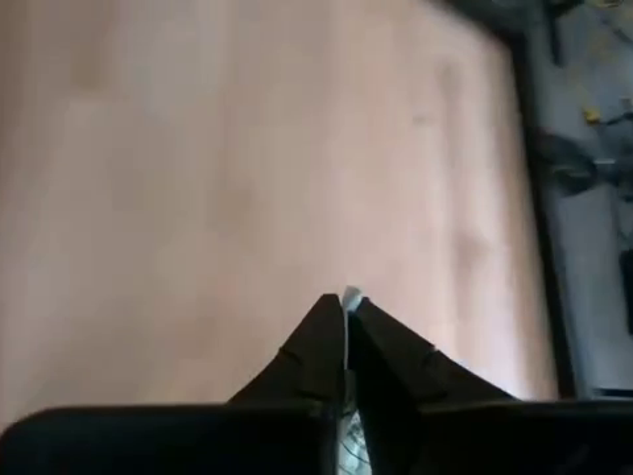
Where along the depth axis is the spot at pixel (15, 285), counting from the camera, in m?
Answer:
About 0.141 m.
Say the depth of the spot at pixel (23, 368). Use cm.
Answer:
About 13.7 cm.
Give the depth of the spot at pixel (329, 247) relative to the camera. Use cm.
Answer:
About 21.8 cm.
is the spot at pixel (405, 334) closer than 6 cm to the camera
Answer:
No.
